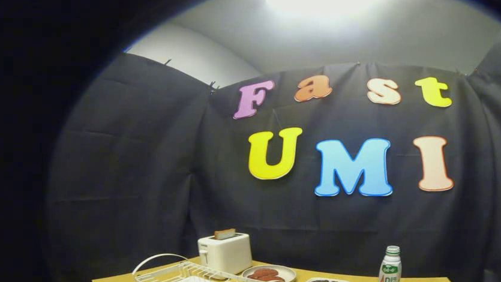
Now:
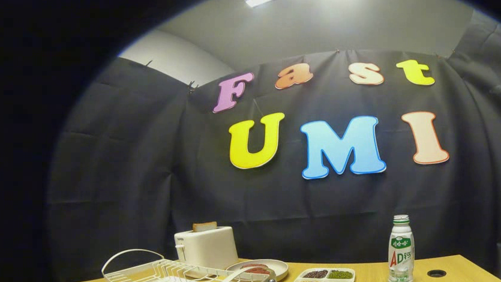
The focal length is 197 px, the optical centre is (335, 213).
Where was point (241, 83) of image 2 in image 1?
[261, 90]
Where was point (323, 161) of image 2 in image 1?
[334, 180]
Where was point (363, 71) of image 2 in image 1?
[381, 88]
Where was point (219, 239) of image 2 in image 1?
[238, 246]
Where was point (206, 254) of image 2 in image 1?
[226, 259]
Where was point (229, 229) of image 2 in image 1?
[246, 237]
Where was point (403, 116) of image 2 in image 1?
[415, 140]
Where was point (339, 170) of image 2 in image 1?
[349, 190]
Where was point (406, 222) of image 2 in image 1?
[396, 253]
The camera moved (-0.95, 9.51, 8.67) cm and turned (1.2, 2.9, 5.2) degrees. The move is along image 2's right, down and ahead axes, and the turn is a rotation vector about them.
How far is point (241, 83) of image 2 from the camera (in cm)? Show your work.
Same point in image 1: (261, 90)
Lens distortion: too large to triangulate
Depth by eye: about 81.5 cm
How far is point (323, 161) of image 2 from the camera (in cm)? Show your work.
Same point in image 1: (334, 180)
Lens distortion: too large to triangulate
Depth by eye: about 78.2 cm
